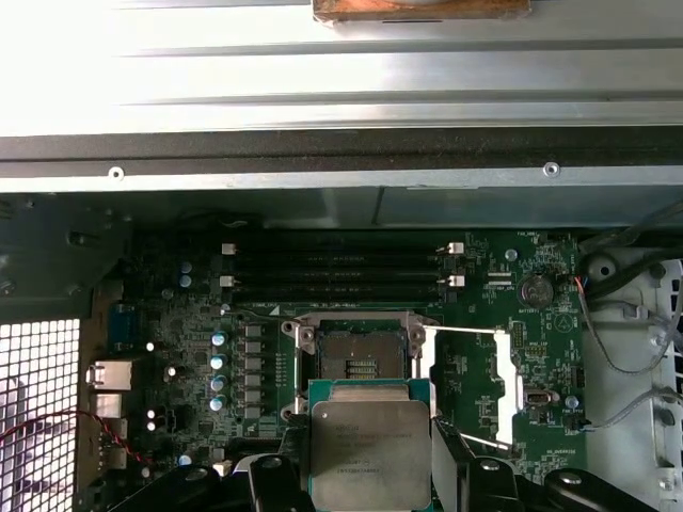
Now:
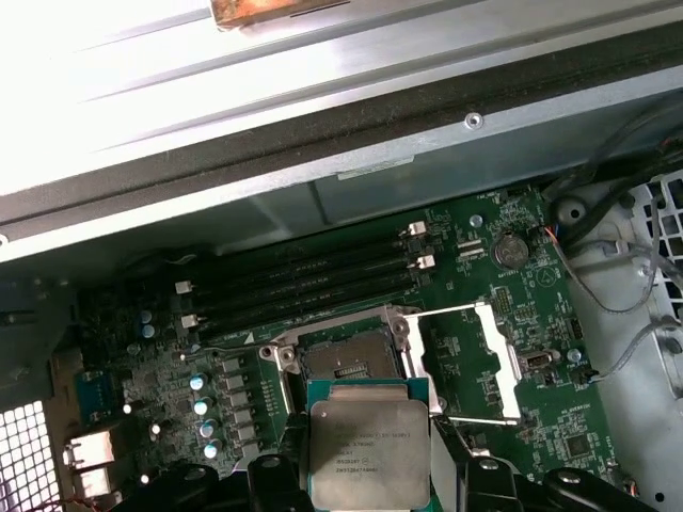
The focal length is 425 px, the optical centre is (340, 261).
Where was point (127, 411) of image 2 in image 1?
[150, 348]
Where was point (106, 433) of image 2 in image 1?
[128, 363]
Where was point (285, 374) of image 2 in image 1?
[300, 352]
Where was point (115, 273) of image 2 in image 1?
[171, 221]
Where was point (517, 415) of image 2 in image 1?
[509, 441]
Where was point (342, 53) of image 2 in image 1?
[419, 68]
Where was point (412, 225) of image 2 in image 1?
[452, 244]
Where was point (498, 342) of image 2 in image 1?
[508, 371]
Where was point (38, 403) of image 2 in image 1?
[77, 321]
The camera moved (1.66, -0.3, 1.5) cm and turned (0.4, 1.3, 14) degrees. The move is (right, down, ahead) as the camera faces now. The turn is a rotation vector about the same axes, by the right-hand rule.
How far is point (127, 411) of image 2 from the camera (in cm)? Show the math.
In image 1: (150, 348)
Lens distortion: small
Corrected for the turn = (150, 348) rotated by (-0.4, -1.3, -14) degrees = (166, 397)
Disparity in x = 166 - 127 = 39 px
Pixels from centre = 166 - 340 = -174 px
Depth = (focal length * move right - pixels from centre * move ahead) / disparity = (425 * 1.66 - (-174) * 1.5) / 39 = (705.5 - (-261)) / 39 = 966.5 / 39 = 24.8 cm
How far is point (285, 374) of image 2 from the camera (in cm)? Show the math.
In image 1: (300, 352)
Lens distortion: small
Corrected for the turn = (300, 352) rotated by (-0.4, -1.3, -14) degrees = (314, 363)
Disparity in x = 314 - 285 = 29 px
Pixels from centre = 314 - 340 = -26 px
Depth = (focal length * move right - pixels from centre * move ahead) / disparity = (425 * 1.66 - (-26) * 1.5) / 29 = (705.5 - (-39)) / 29 = 744.5 / 29 = 25.7 cm
